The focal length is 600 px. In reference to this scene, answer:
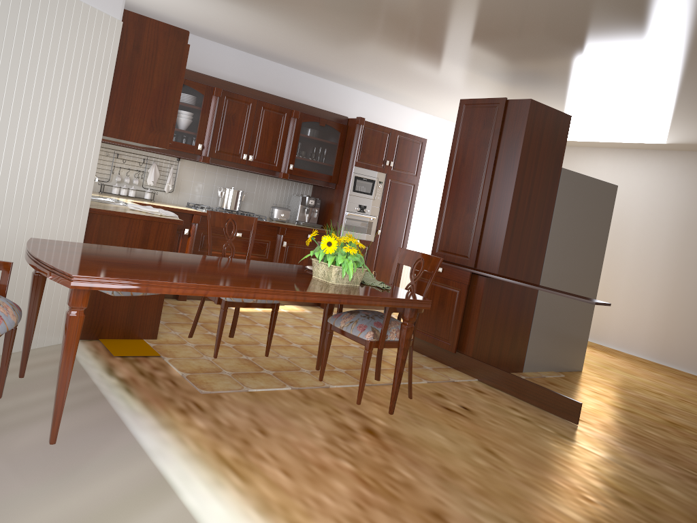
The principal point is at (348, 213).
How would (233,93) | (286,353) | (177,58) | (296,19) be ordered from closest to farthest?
(177,58)
(286,353)
(296,19)
(233,93)

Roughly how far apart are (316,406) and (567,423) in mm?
1711

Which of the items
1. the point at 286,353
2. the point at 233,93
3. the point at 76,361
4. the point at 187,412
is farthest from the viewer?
the point at 233,93

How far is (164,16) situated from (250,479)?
4.22 m

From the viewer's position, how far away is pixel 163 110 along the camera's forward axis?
3.87m

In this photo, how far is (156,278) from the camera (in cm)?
203

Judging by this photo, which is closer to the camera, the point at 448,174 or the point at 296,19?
the point at 296,19

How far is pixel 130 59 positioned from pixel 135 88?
18cm

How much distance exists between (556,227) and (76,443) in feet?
13.1

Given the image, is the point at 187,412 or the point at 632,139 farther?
the point at 632,139

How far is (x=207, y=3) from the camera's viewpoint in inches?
183

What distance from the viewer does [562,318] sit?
531 centimetres

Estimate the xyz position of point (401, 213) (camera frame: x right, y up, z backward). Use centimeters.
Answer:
(61, 0, -686)

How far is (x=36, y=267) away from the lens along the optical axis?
6.57 ft

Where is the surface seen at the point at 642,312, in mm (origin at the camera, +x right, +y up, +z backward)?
(3464, -1174, -7097)

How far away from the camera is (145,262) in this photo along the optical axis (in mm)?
2328

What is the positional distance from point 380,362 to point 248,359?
1060 mm

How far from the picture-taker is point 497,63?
4.80 meters

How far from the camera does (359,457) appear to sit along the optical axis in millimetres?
2750

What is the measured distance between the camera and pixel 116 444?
244 cm

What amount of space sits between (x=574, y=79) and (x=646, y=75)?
0.58m

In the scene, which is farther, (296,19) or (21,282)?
(296,19)

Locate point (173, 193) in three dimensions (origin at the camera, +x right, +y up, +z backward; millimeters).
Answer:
(-1694, 197, -5838)
